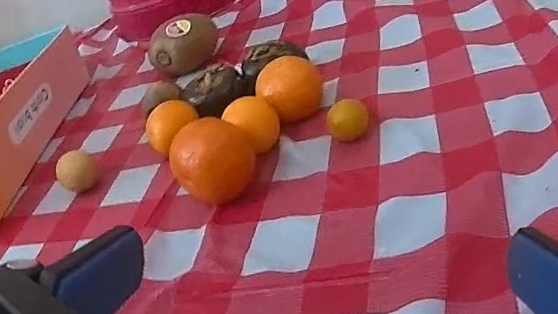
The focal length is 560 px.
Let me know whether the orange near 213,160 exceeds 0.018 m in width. yes
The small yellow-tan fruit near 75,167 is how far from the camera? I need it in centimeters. Estimated at 30.7 cm.
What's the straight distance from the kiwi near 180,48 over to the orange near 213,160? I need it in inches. ~7.4 in
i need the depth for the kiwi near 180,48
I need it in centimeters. Around 41.7 cm.
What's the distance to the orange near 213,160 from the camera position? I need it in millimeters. 252 mm.
